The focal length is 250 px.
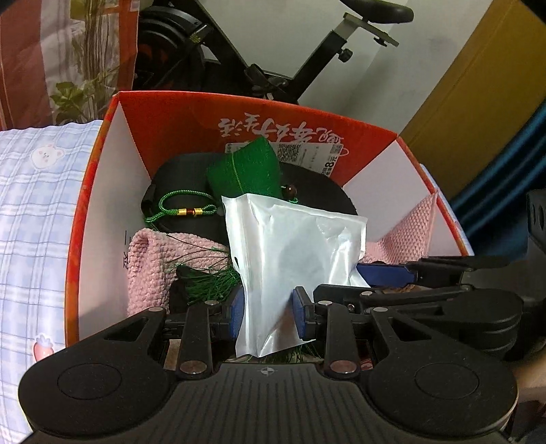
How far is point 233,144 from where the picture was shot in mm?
232

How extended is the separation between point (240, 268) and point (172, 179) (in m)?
0.102

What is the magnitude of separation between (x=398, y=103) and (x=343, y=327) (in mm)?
882

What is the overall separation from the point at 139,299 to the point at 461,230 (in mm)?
593

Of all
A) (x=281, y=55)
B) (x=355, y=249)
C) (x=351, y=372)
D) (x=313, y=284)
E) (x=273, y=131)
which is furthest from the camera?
(x=281, y=55)

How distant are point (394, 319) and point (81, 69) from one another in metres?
0.742

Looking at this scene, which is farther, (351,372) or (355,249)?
(355,249)

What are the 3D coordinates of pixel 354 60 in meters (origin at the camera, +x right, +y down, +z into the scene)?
(0.382, -0.760, 0.901)

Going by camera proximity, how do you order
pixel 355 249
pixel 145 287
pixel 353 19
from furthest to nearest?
pixel 353 19 → pixel 355 249 → pixel 145 287

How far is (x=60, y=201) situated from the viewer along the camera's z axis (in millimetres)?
221

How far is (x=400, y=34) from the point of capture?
0.682 meters

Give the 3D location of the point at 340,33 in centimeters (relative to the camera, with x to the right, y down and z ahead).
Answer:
(23.1, -63.3, 61.2)

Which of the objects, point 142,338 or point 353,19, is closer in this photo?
point 142,338

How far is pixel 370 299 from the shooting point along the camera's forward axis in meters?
0.134

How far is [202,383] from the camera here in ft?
0.175

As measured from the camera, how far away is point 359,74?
95.9 centimetres

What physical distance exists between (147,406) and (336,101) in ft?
4.251

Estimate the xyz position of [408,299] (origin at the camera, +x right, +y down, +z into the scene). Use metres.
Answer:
(0.076, 0.036, 0.120)

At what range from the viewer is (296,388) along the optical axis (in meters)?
0.052

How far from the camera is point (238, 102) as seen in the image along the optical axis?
0.641 feet

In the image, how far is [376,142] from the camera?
0.270 m

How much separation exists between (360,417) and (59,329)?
0.246m

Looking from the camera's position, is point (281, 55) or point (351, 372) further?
point (281, 55)
